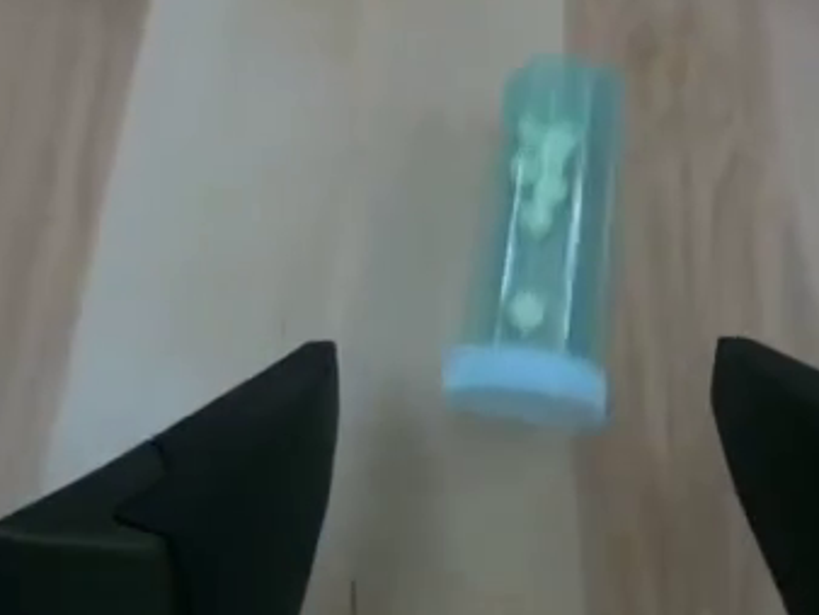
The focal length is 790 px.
How far ahead along the tool axis is the teal bottle at (536, 245) from the TCP in centimeters?
4 cm

